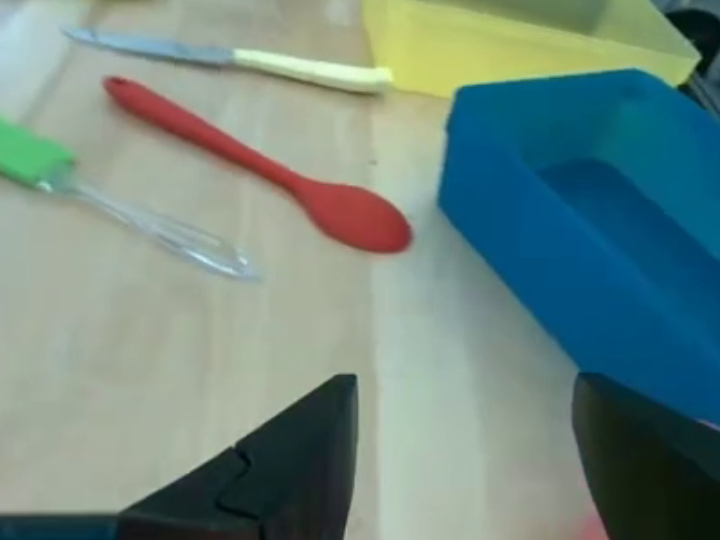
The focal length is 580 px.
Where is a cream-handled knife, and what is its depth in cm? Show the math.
Location: (234, 58)
Edges: (68, 36), (387, 83)
Apparent size = √((387 − 68)² + (83 − 36)²) = 322 px
Actual size ≈ 21.0 cm
Distance from the camera = focal length × actual size / apparent size = 580 × 21.0 / 322 = 37.8 cm
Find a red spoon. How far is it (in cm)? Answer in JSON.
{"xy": [261, 159], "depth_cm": 33.2}
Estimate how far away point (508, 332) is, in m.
0.302
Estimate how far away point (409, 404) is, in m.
0.258
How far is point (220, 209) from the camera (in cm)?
30.7
